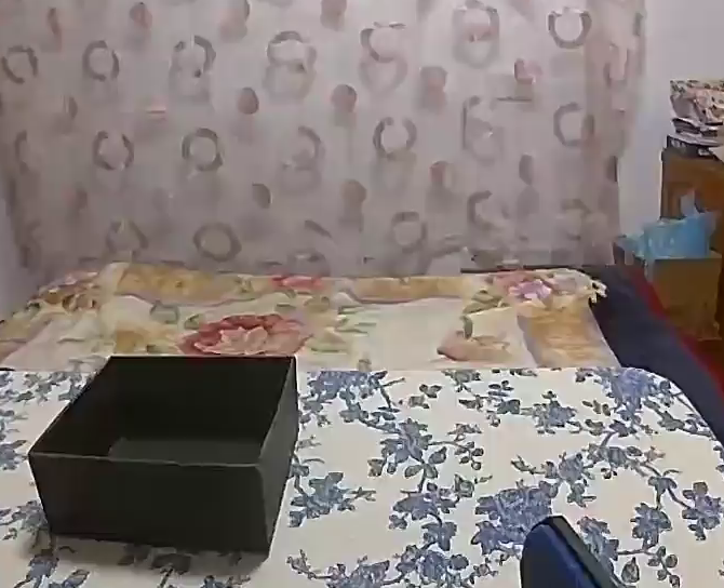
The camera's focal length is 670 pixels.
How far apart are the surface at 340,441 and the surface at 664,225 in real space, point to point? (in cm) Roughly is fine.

172 cm

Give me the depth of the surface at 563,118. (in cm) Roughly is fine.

214 cm

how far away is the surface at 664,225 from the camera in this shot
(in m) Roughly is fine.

1.85 m

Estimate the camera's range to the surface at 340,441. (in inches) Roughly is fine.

17 in

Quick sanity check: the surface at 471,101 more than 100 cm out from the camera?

Yes

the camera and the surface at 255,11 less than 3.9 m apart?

Yes

